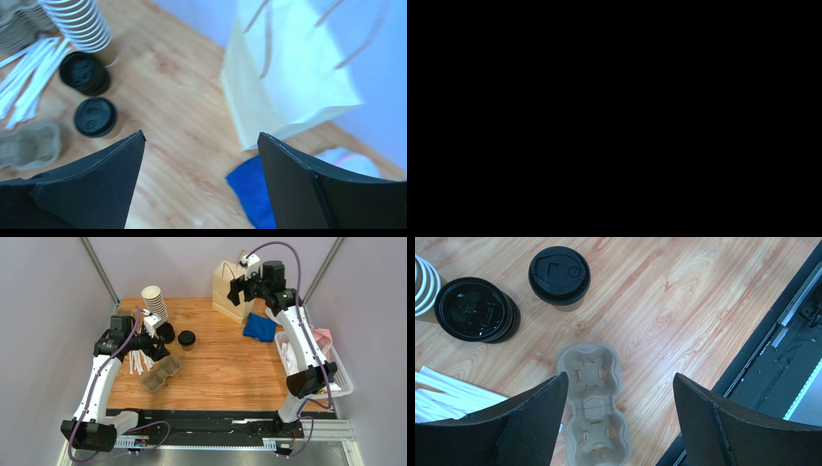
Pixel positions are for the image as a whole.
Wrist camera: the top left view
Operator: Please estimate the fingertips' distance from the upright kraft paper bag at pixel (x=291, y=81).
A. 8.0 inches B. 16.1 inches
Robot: A
